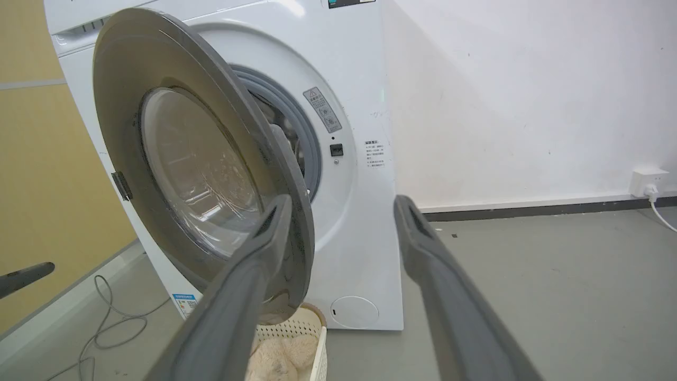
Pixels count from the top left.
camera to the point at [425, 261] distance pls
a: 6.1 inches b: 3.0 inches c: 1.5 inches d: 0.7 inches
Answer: b
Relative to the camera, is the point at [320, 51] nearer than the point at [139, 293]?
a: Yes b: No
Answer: a
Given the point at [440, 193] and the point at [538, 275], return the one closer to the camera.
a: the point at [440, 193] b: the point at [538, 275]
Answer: b
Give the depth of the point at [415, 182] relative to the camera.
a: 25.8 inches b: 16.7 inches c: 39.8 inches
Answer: c
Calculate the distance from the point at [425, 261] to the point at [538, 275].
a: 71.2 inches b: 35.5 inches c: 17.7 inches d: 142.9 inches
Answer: b
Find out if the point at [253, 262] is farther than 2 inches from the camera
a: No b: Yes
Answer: b
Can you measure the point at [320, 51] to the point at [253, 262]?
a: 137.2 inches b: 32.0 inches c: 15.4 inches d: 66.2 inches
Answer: c
